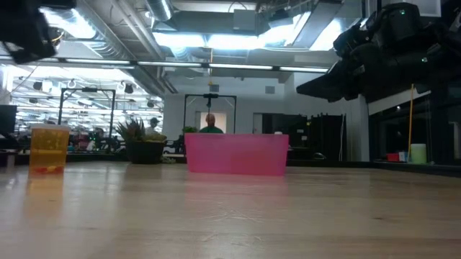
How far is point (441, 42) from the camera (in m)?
0.359
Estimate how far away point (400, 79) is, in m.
0.381
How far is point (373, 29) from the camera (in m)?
0.363
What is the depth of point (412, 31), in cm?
37.5
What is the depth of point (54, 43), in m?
0.352
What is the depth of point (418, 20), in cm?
39.4
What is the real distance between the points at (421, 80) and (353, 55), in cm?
15.0
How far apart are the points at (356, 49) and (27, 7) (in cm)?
41.0
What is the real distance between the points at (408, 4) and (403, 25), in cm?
3.9
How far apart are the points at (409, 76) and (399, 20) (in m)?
0.092
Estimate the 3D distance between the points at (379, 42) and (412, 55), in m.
0.057
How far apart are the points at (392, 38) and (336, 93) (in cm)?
13.0
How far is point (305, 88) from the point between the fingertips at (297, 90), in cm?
1.5
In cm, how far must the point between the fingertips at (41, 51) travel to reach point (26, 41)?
1.6
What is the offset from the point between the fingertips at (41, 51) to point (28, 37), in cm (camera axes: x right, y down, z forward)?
-0.9, -1.3, -0.7
